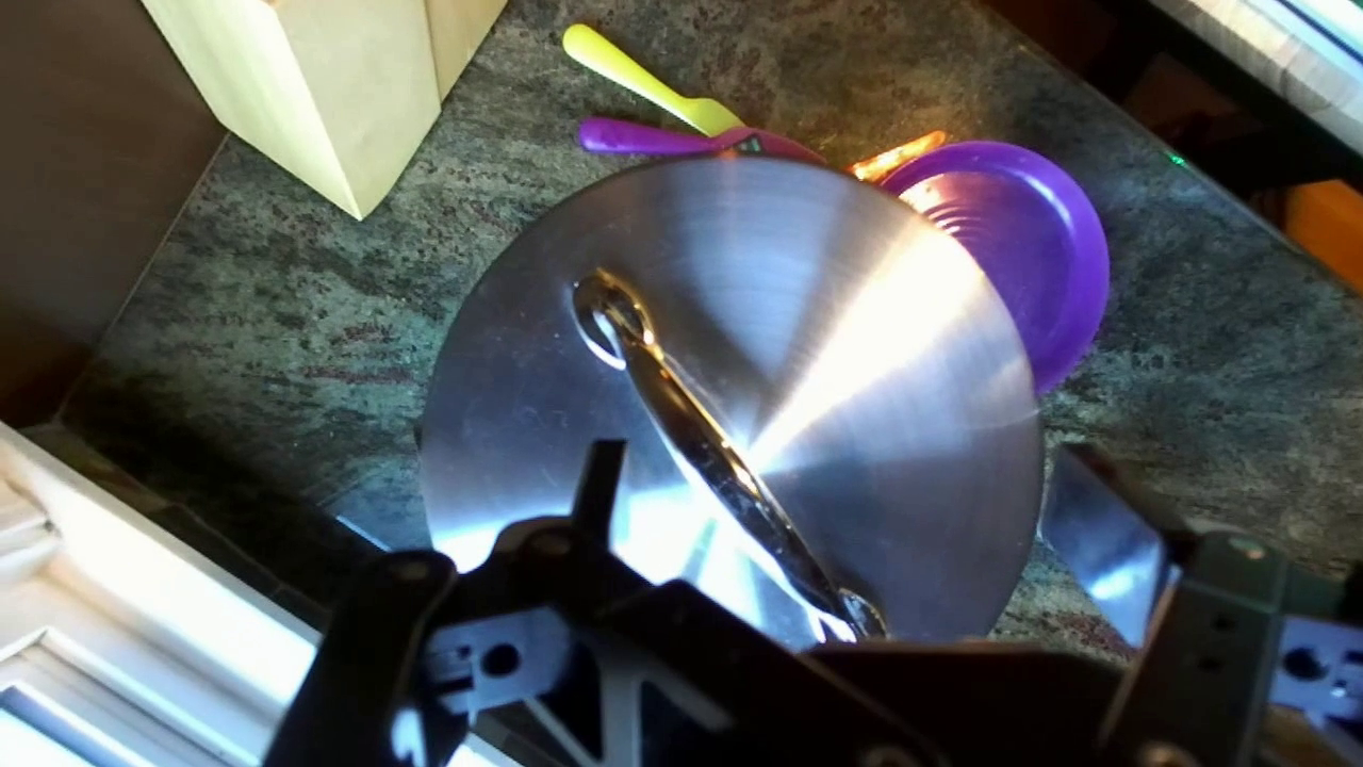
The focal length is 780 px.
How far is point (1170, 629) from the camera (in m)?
0.090
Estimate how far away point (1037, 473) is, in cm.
22.6
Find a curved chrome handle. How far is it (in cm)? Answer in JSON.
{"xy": [612, 321], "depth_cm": 21.8}
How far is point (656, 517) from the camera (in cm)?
23.0
